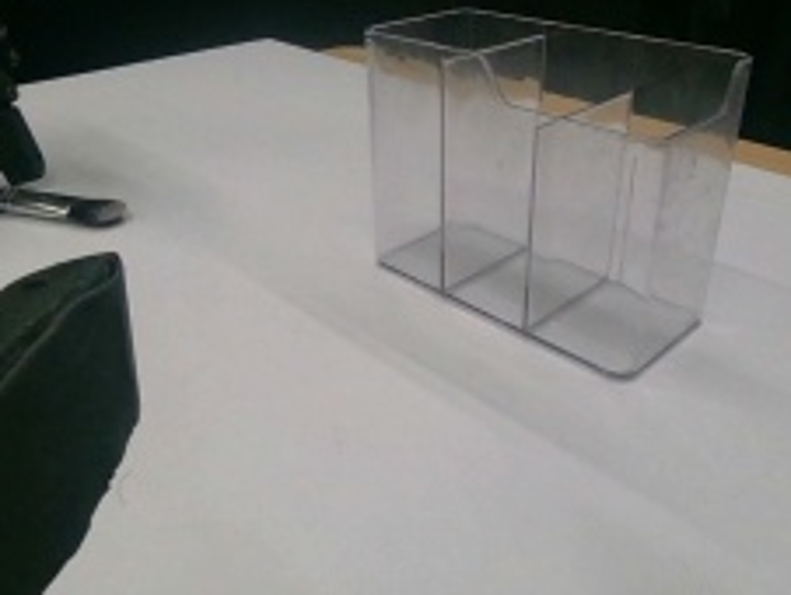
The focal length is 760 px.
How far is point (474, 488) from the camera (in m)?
0.215
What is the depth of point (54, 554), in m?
0.073
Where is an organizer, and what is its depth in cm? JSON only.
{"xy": [554, 127], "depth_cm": 23.8}
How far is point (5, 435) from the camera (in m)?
0.065
